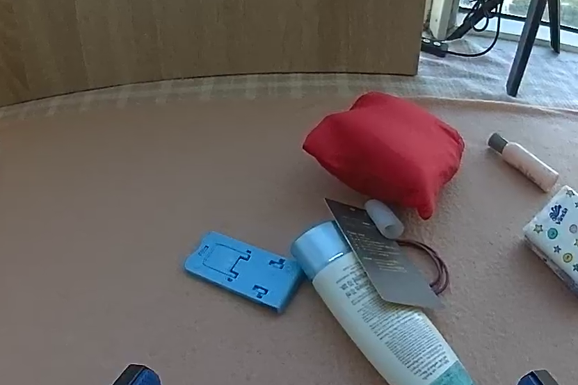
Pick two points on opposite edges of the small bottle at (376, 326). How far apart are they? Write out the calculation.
True size ≈ 3.3 cm
Endpoints: (356, 343), (402, 306)
Size in pixels = √((402 - 356)² + (343 - 306)²) = 59 px
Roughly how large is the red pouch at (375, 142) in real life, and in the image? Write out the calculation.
True size ≈ 9.7 cm
Endpoints: (328, 115), (446, 182)
Size in pixels = √((446 - 328)² + (182 - 115)²) = 136 px
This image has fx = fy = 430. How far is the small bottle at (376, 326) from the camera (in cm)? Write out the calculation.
Depth = focal length × true size / size in pixels = 430 × 3.3 / 59 = 24.1 cm
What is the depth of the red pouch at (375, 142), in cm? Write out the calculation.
Depth = focal length × true size / size in pixels = 430 × 9.7 / 136 = 30.7 cm
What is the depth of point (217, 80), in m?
0.425
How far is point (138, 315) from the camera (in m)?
0.256
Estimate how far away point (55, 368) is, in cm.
22.6
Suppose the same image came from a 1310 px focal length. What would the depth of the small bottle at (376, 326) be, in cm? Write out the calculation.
Depth = focal length × true size / size in pixels = 1310 × 3.3 / 59 = 73.3 cm
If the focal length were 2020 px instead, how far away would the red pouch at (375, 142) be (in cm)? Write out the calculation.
Depth = focal length × true size / size in pixels = 2020 × 9.7 / 136 = 144.1 cm
